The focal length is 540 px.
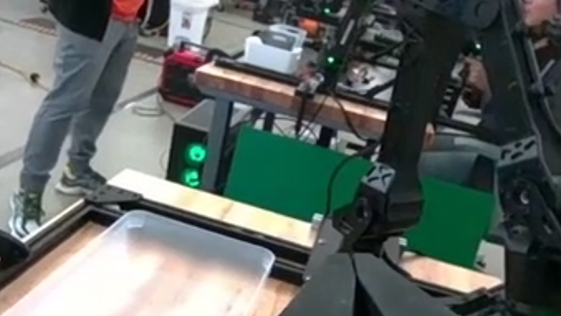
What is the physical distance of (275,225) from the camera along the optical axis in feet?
2.696

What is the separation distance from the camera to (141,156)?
312.4 cm

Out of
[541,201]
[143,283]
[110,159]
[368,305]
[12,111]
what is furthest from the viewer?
[12,111]

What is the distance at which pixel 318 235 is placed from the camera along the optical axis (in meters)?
0.779

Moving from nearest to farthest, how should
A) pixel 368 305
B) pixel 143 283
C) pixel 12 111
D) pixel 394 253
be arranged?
pixel 368 305 < pixel 143 283 < pixel 394 253 < pixel 12 111

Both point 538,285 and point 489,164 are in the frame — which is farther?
point 489,164

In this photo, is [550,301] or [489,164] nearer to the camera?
[550,301]

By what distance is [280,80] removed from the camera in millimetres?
1836

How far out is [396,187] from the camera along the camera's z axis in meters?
0.638

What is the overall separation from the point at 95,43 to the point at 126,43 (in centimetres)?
18.6

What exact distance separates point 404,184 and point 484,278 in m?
0.277

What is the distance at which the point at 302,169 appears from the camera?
5.481ft

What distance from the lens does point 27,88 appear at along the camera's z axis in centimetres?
376.0

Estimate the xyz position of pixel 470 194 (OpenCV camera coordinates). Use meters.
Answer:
(0.571, 0.110, 1.578)

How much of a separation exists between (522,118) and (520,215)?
0.093 metres

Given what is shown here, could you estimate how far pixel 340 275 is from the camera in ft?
0.300

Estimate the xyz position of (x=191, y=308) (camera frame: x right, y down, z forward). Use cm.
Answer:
(-10.1, 17.2, 60.7)

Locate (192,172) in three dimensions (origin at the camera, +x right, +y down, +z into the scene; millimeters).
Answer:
(-371, 66, 2303)

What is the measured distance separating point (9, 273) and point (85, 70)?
5.193ft

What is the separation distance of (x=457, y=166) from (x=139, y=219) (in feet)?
4.240

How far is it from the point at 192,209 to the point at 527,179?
0.488 m

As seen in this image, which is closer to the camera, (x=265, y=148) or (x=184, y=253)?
(x=184, y=253)

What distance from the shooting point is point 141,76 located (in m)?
4.449
